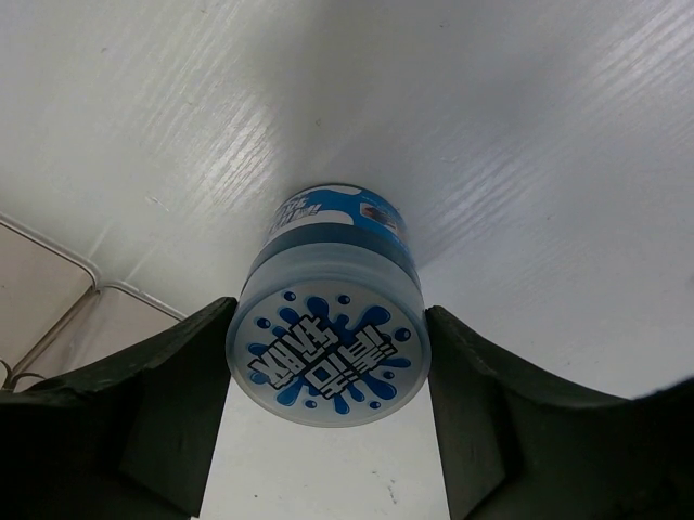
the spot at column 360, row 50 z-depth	0.15 meters.
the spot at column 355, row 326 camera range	0.12 meters.
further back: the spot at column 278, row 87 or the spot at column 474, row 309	The spot at column 474, row 309.
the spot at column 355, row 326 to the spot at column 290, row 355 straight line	0.02 meters.
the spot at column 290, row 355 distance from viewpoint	0.13 meters.
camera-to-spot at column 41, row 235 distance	0.19 meters.
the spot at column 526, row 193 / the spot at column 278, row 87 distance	0.11 meters.
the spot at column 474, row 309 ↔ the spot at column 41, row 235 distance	0.20 meters.
